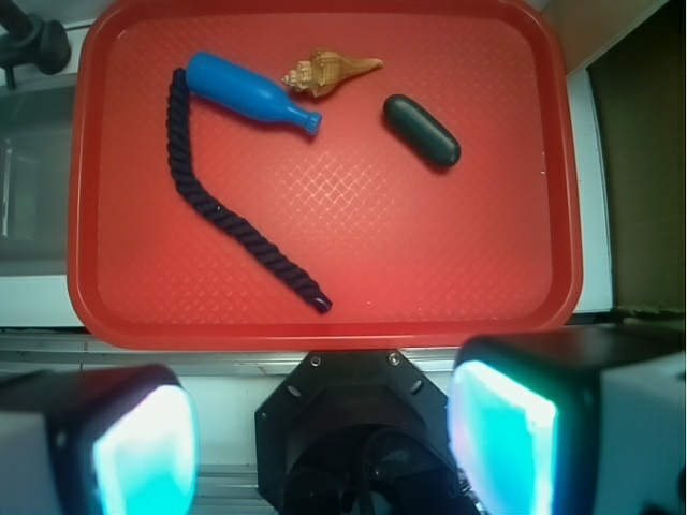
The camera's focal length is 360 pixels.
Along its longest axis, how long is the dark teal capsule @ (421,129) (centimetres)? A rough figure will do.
Roughly 7 cm at its longest.

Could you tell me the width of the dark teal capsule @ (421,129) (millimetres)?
27 mm or so.

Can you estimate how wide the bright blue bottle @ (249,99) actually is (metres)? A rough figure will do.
Around 0.03 m, I'd say.

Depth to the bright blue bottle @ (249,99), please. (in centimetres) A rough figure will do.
The camera is 26 cm from the bright blue bottle @ (249,99).

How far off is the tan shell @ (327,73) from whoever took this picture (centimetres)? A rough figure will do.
26 cm or so.

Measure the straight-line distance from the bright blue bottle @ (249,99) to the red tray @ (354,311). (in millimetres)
They're about 181 mm apart.

